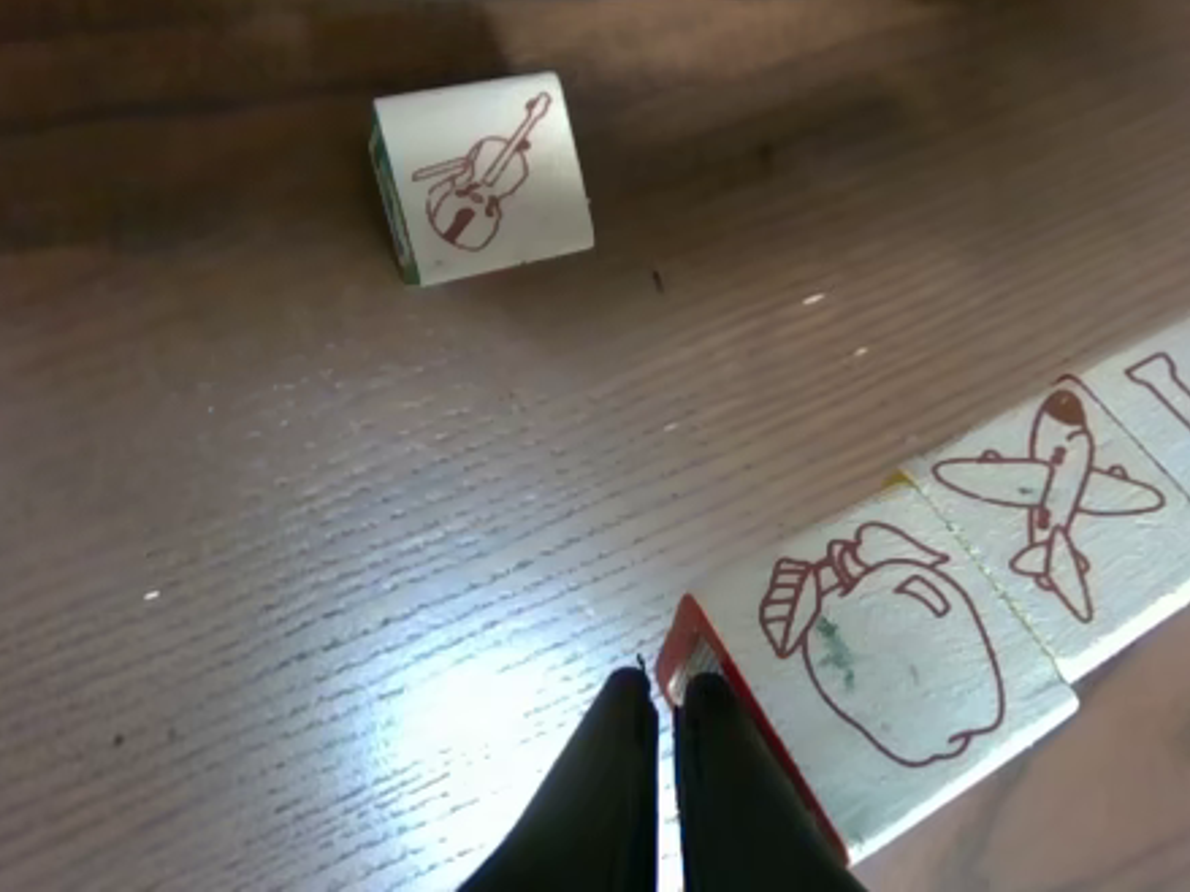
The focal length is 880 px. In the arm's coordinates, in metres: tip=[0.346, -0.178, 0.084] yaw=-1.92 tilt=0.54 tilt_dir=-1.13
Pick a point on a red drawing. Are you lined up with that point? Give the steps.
Red drawing: pixel (866, 611)
Going straight down, the gripper lands at: (488, 535)
Gap right in the picture ≈ 0.017 m
Gap up in the picture ≈ 0.014 m, after correcting for the viewing angle (in raw pixels, the point is below the landing spot)
Picture right, in the arm's axes = (cos(yaw), sin(yaw)) = (cos(-1.92), sin(-1.92)) = (-0.342, -0.940)
Picture up, in the arm's axes = (-sin(yaw), cos(yaw)) = (0.940, -0.342)
Move = gap right · picture right + gap up · picture up = 0.017 · (-0.342, -0.940) + 0.014 · (0.940, -0.342) = (0.007, -0.021) m
Goal = tip + move = (0.346, -0.178) + (0.007, -0.021) = (0.353, -0.199) m
Distance to move = √(0.007² + (-0.021)²) = 0.022 m
Lined up (within 0.02 m)? 0.022 ≥ 0.02, so no
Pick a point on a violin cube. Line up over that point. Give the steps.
Violin cube: pixel (475, 158)
Going straight down, the gripper lands at: (488, 535)
Gap right in the picture ≈ -0.008 m
Gap up in the picture ≈ 0.069 m
Picture right, in the arm's axes = (cos(yaw), sin(yaw)) = (cos(-1.92), sin(-1.92)) = (-0.342, -0.940)
Picture up, in the arm's axes = (-sin(yaw), cos(yaw)) = (0.940, -0.342)
Move = gap right · picture right + gap up · picture up = -0.008 · (-0.342, -0.940) + 0.069 · (0.940, -0.342) = (0.068, -0.016) m
Goal = tip + move = (0.346, -0.178) + (0.068, -0.016) = (0.414, -0.194) m
Distance to move = √(0.068² + (-0.016)²) = 0.070 m
Lined up before the move (within 0.02 m)? 0.070 ≥ 0.02, so no
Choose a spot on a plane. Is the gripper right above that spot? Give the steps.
Plane: pixel (1053, 483)
Going straight down, the gripper lands at: (488, 535)
Gap right in the picture ≈ 0.045 m
Gap up in the picture ≈ 0.025 m
Picture right, in the arm's axes = (cos(yaw), sin(yaw)) = (cos(-1.92), sin(-1.92)) = (-0.342, -0.940)
Picture up, in the arm's axes = (-sin(yaw), cos(yaw)) = (0.940, -0.342)
Move = gap right · picture right + gap up · picture up = 0.045 · (-0.342, -0.940) + 0.025 · (0.940, -0.342) = (0.008, -0.051) m
Goal = tip + move = (0.346, -0.178) + (0.008, -0.051) = (0.354, -0.229) m
Distance to move = √(0.008² + (-0.051)²) = 0.052 m
Lined up (within 0.02 m)? 0.052 ≥ 0.02, so no
